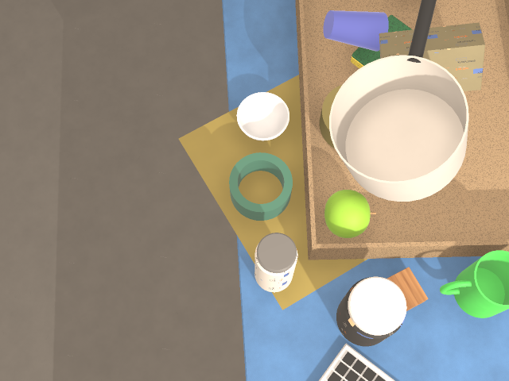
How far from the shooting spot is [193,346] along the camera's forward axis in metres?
1.69

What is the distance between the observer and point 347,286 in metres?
1.08

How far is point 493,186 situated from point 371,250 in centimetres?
26.2

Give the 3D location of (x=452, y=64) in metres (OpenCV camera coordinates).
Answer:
(0.319, -0.202, 1.076)

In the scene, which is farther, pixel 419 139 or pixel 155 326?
pixel 155 326

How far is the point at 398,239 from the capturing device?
1.11 meters

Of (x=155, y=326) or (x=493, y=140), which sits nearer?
(x=493, y=140)

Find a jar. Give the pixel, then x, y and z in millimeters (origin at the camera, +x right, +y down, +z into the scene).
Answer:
(275, 262), at (30, 101, 942)

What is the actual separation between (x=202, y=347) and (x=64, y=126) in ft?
2.40

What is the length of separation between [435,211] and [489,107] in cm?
22.4

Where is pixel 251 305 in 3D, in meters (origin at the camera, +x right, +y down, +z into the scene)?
(-0.004, 0.185, 1.072)

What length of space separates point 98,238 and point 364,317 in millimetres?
1014

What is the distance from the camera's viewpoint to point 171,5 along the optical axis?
2.02m

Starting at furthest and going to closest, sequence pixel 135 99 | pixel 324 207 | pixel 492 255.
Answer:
pixel 135 99
pixel 324 207
pixel 492 255

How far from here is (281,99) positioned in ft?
3.80

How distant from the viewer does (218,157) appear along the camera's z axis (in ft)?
3.79

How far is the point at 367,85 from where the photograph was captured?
1063 millimetres

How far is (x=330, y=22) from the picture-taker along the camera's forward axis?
1136mm
